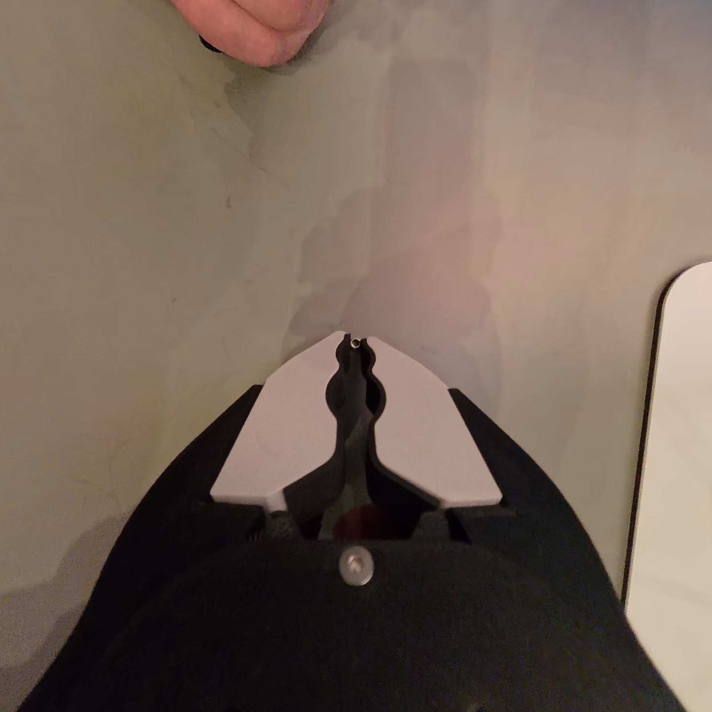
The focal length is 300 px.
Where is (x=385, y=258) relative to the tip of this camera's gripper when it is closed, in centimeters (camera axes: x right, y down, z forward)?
(1.4, -4.1, 0.5)

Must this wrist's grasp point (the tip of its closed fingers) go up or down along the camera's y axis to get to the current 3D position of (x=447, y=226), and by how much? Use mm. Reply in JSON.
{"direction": "up", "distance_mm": 59}

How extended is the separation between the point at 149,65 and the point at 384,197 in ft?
0.430

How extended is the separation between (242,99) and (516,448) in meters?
0.193

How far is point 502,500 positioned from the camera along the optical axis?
64mm

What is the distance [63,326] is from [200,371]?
0.067m

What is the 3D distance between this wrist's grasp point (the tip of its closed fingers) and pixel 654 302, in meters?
0.157

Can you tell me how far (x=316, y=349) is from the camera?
0.115 meters

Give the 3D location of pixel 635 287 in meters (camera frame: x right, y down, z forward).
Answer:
(0.146, -0.036, 0.156)

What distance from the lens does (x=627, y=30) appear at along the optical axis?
0.159m

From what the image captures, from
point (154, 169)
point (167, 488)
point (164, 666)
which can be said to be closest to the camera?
point (164, 666)

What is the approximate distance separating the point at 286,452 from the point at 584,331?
161 mm

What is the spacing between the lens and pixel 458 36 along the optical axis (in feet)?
0.508

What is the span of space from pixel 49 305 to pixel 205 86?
0.129m

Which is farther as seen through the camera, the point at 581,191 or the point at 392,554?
the point at 581,191

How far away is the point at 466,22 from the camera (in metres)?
0.155

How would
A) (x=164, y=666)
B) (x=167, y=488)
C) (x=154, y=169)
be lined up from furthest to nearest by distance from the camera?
(x=154, y=169)
(x=167, y=488)
(x=164, y=666)

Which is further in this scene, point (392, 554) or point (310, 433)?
point (310, 433)

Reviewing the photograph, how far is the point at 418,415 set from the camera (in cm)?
8.6

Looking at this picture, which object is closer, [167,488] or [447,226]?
[167,488]

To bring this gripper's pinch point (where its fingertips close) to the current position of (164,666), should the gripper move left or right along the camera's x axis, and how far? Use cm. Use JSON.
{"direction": "left", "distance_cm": 2.6}

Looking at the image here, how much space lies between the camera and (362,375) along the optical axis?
13.4 centimetres

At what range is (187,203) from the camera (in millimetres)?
146

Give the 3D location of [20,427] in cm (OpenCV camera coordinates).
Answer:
(-15.5, 3.3, 13.8)

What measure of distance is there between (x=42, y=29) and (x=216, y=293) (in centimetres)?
15.1

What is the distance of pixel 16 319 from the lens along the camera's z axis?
0.140 metres

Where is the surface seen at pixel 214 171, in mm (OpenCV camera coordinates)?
(-69, -91, 147)
